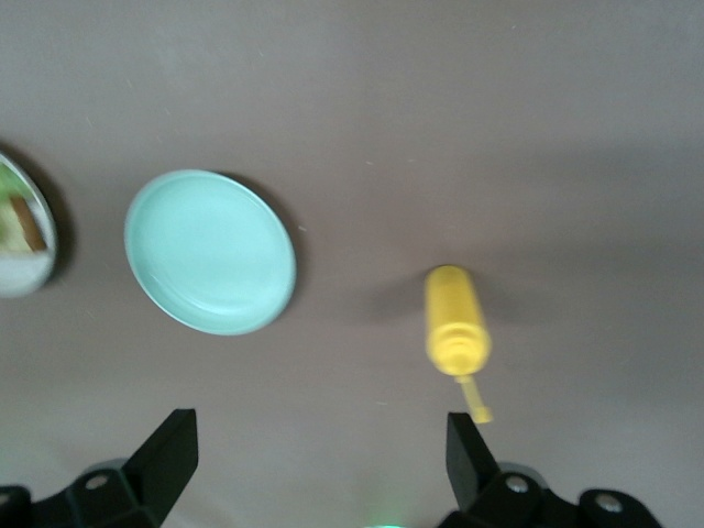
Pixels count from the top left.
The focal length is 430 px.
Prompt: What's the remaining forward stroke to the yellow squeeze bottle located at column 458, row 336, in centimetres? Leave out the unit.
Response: 17.9

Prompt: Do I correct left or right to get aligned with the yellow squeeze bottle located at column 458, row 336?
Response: right

